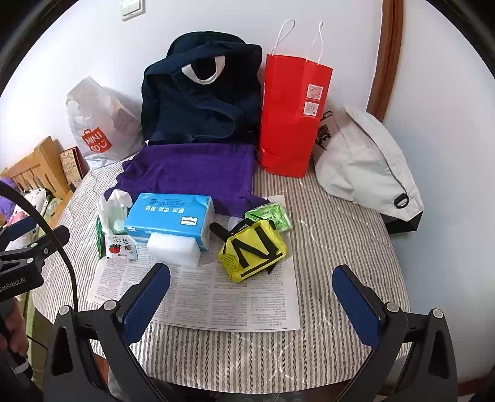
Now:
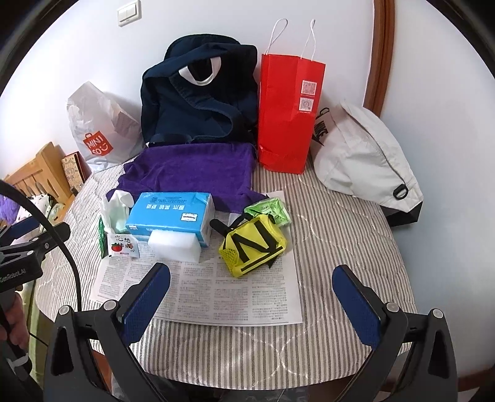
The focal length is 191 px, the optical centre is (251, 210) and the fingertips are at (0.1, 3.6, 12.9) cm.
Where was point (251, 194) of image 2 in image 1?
[252, 198]
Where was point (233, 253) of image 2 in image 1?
[233, 259]
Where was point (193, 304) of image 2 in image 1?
[191, 308]
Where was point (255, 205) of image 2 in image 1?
[256, 210]
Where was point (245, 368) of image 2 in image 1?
[243, 372]
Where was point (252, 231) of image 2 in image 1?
[252, 236]
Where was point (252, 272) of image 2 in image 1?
[251, 278]
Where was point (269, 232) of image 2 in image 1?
[270, 238]
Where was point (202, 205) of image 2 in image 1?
[203, 209]
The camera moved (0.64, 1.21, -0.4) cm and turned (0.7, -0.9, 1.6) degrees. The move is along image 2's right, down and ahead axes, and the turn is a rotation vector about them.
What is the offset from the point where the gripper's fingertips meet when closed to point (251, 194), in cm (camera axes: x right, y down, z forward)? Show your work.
Same point in image 1: (252, 198)
Lens distortion: small
Corrected for the turn = (252, 198) rotated by (-0.7, 0.9, -1.6) degrees = (255, 200)
Shift in y = 200 − 194 = 6 px, too small to triangulate
Depth by eye ≈ 36.7 cm
Right of the camera = (x − centre x) × depth ÷ focal length = (251 − 251) × 36.7 ÷ 191 = 0.0 cm
Down from the camera = (y − centre y) × depth ÷ focal length = (194 − 210) × 36.7 ÷ 191 = -3.1 cm
From the fingertips = (right, down, depth) − fingertips = (0.0, -3.1, 36.7) − (0.1, 3.6, 12.9) = (-0.1, -6.7, 23.8) cm
Is that point where the fingertips would close? no
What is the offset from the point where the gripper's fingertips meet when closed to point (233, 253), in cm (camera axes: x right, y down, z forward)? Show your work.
Same point in image 1: (233, 259)
Lens distortion: small
Corrected for the turn = (233, 259) rotated by (-0.7, 0.9, -1.6) degrees = (237, 262)
Shift in y = 262 − 253 = 9 px, too small to triangulate
Depth by eye ≈ 28.5 cm
Right of the camera ≈ -2.7 cm
Down from the camera ≈ 6.6 cm
From the fingertips = (right, down, depth) − fingertips = (-2.7, 6.6, 28.5) − (0.1, 3.6, 12.9) = (-2.8, 3.0, 15.6) cm
Is that point where the fingertips would close? no
